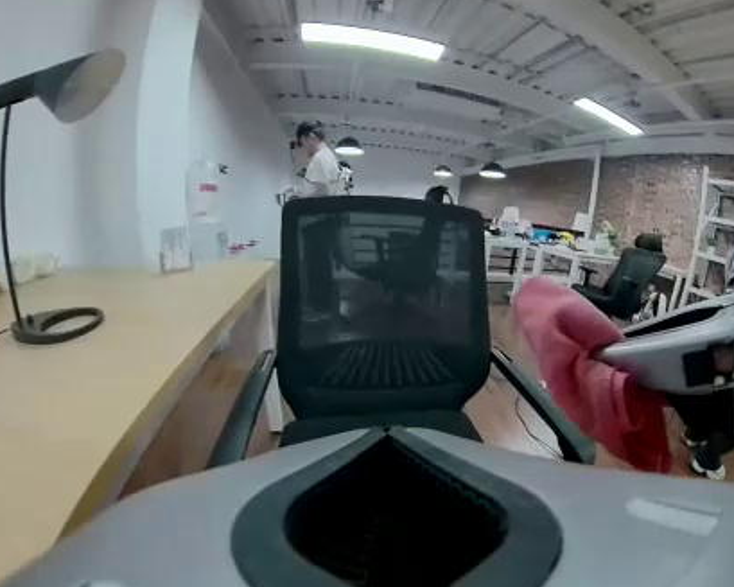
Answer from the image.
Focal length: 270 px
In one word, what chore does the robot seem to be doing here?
Cleaning

Estimate depth: the chair at (379, 318). Measure in cm. Digits only.
60

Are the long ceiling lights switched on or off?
Switched on

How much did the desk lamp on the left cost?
The photo doesn't show the lamp's price, so I can't tell.

Please compute the straight-line distance between the cloth at (578, 367) and the chair at (379, 318). Measure in cm. Digits only.
47

Let me know the depth of the point at (609, 236). Measure in cm. Digits only.
227

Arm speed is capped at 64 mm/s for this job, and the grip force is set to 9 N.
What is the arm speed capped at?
The arm speed is capped at 64 mm/s.

